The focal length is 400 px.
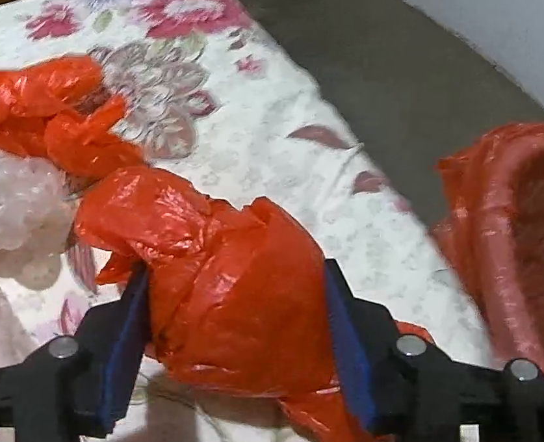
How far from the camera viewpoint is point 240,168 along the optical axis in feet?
0.648

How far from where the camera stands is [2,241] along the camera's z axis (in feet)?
0.429

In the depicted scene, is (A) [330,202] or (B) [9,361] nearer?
(B) [9,361]

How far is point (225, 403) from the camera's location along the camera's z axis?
0.427ft

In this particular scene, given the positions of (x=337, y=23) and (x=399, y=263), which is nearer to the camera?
(x=399, y=263)

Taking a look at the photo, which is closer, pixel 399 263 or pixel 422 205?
pixel 399 263

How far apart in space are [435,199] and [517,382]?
2.993ft

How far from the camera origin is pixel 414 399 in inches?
2.69

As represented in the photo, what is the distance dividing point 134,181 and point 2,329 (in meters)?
0.090

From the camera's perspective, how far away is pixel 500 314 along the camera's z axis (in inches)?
6.32

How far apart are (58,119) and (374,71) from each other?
1.244m

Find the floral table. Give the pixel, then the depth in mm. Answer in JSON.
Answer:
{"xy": [176, 55], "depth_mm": 261}

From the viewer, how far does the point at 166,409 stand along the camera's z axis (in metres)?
0.126

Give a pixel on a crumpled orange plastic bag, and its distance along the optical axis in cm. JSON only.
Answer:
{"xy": [234, 263], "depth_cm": 10.2}

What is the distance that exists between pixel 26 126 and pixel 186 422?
0.497ft

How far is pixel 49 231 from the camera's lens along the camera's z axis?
16.3cm

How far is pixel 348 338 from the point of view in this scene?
9.5 centimetres

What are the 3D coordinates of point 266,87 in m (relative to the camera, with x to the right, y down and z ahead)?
(-0.003, -0.084, 0.243)

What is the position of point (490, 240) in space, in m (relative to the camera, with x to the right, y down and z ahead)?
(0.113, 0.013, 0.184)
